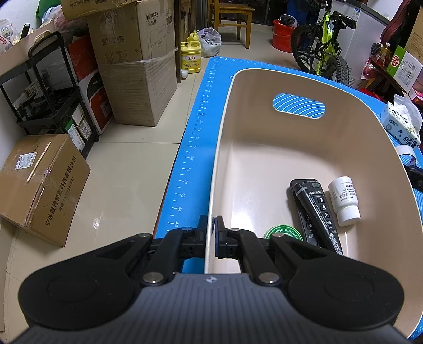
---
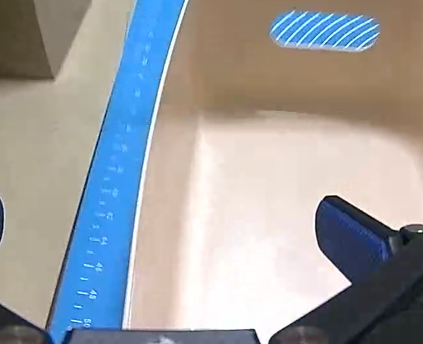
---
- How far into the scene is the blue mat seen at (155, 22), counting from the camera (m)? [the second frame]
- Approximately 0.455 m
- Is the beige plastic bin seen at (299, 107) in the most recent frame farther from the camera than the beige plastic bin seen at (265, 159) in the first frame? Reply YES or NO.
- YES
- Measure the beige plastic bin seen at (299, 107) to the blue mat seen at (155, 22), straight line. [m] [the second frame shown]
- Approximately 0.175 m
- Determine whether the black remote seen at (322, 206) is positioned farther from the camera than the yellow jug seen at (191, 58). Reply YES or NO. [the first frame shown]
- NO
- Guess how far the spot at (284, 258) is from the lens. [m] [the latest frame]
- Approximately 0.312 m
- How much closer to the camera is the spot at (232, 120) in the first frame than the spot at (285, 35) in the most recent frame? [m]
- 0.131 m
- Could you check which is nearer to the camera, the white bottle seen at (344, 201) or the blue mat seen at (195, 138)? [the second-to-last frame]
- The white bottle
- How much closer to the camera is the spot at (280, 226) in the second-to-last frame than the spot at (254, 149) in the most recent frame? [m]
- 0.146 m
